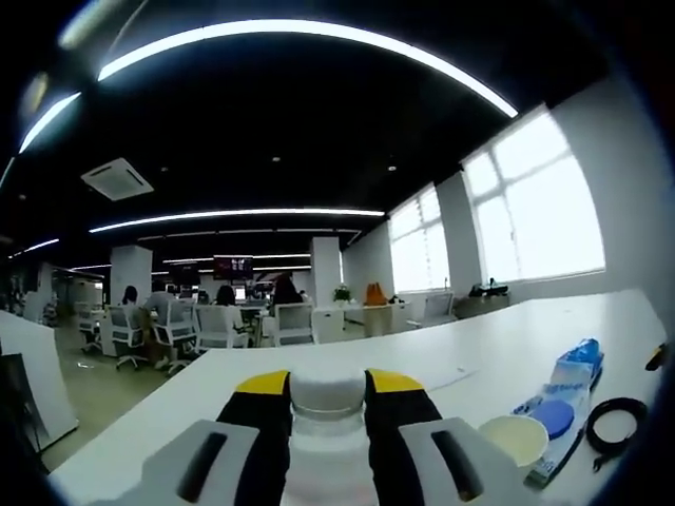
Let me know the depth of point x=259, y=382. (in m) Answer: 0.09 m.
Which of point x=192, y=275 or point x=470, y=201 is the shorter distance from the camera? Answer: Point x=470, y=201.
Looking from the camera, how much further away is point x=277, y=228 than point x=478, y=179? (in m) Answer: 2.85 m.
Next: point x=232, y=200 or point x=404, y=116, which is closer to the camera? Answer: Point x=404, y=116.
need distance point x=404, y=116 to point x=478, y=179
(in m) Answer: 1.39 m.
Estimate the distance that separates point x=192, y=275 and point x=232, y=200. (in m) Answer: 1.52 m.
